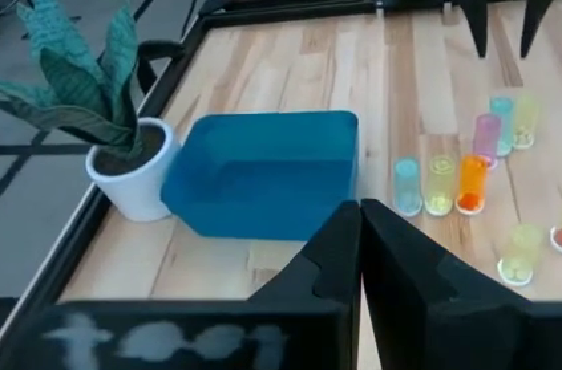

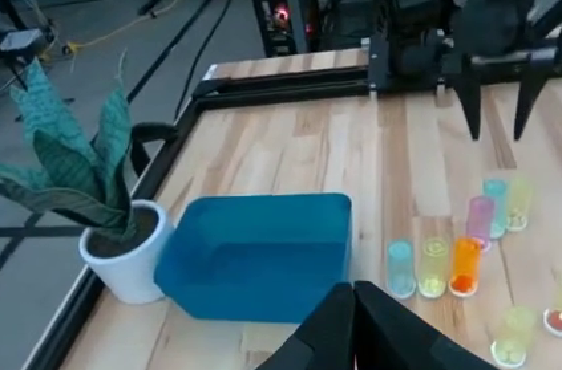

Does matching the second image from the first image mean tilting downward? no
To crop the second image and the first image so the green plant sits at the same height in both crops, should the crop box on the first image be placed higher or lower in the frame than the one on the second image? higher
